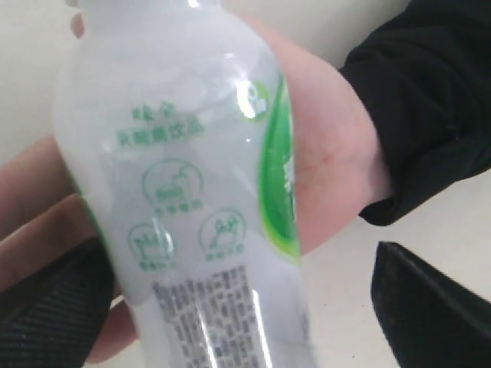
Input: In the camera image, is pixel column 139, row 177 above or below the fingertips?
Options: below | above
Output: above
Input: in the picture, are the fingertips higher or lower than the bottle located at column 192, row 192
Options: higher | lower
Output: lower
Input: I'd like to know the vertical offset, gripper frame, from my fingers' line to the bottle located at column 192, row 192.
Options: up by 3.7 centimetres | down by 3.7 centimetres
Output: up by 3.7 centimetres
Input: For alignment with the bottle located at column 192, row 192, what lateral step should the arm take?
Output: left by 1.3 centimetres
